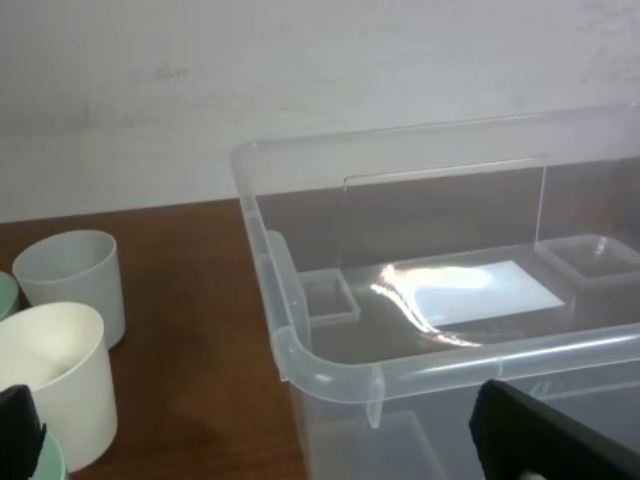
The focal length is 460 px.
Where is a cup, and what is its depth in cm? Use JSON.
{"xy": [55, 268], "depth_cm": 36.6}
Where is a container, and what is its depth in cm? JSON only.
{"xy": [479, 253], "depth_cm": 45.2}
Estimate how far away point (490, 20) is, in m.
0.55
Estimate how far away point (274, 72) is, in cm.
54.9
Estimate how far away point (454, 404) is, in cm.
17.6
